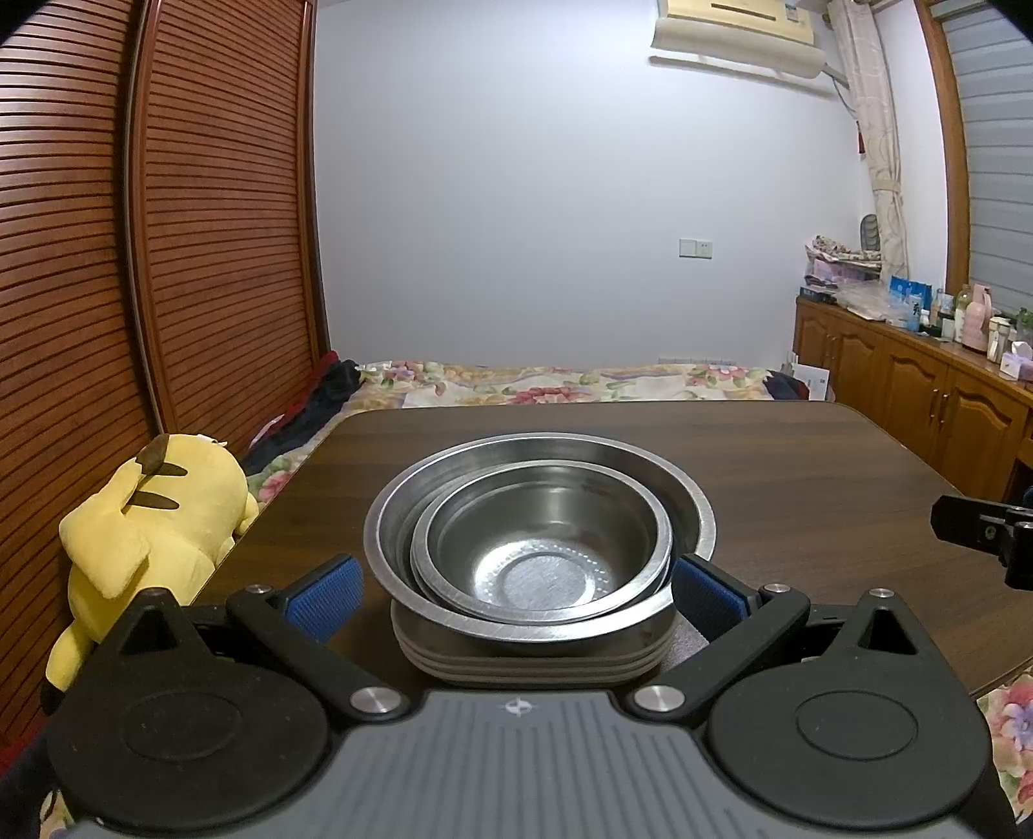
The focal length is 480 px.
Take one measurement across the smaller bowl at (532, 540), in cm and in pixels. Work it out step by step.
True span ≈ 12.8 cm
Edge pixels: (412, 542), (672, 542)
Span in the image = 672 − 412 = 260 px
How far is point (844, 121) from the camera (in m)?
1.652
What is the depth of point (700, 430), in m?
0.498
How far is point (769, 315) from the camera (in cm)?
216.5
